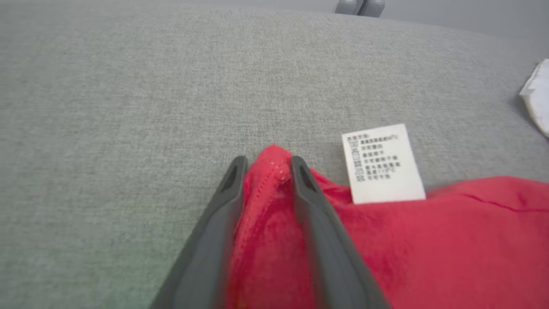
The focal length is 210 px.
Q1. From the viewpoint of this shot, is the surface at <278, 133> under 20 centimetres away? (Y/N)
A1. Y

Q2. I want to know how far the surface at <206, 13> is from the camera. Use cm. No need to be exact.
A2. 16

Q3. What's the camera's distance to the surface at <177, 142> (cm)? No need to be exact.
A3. 10

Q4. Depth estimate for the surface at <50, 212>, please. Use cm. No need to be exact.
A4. 8

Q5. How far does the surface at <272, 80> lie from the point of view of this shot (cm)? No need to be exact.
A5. 13

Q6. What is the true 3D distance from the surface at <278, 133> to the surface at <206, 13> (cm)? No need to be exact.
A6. 12

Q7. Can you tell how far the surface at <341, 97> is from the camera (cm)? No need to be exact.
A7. 13

